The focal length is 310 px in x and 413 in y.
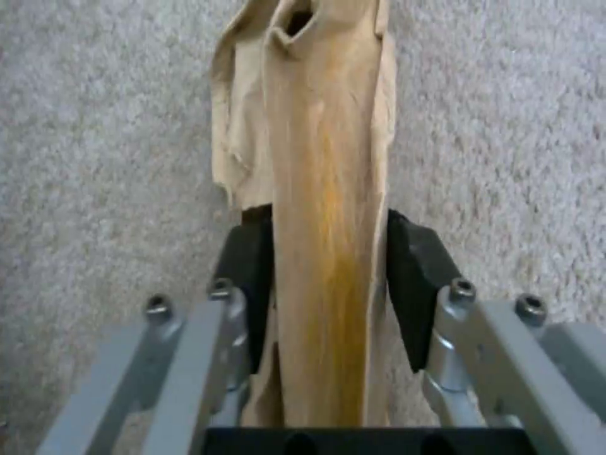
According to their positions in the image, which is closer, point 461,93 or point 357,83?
point 357,83

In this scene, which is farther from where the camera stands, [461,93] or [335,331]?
[461,93]

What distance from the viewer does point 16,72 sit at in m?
0.14

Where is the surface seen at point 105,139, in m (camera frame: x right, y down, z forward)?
(-0.088, -0.029, 0.134)

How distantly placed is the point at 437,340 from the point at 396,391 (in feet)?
0.17

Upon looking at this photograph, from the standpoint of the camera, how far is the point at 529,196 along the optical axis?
141 mm

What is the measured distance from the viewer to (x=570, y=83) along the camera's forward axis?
14.8cm

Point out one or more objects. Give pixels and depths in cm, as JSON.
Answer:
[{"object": "paper", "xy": [321, 189], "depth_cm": 11.8}]

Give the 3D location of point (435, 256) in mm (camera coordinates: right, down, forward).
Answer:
(41, 7, 97)

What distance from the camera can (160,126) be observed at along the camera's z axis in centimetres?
13.6

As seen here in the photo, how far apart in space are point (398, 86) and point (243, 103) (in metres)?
0.07

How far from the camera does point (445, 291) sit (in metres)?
0.09

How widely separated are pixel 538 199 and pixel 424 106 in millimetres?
62

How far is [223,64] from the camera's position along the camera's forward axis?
0.13 metres

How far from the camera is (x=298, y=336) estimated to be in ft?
0.36

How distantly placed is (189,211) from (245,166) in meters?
0.03

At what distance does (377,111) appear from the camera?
0.380ft
